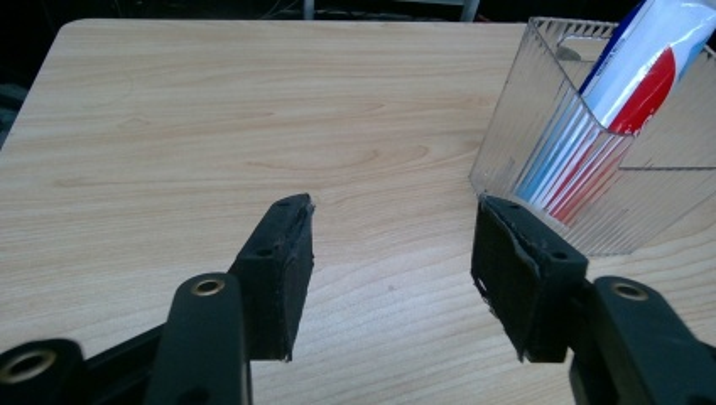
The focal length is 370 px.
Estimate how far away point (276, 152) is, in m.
0.273
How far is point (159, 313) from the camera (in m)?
0.184
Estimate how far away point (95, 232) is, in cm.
21.0
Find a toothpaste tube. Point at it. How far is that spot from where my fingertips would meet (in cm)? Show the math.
Where the fingertips would meet: pixel (389, 227), depth ≈ 11.4 cm
Toothpaste tube: pixel (662, 34), depth ≈ 19.3 cm
Ahead = object depth − fingertip depth = 19.3 − 11.4 = 7.9 cm
Right of the fingertips ≈ 15.2 cm
Down from the fingertips ≈ -9.7 cm
Total distance = √(ahead² + right² + down²) = √(7.9² + 15.2² + (-9.7)²) = 19.7 cm
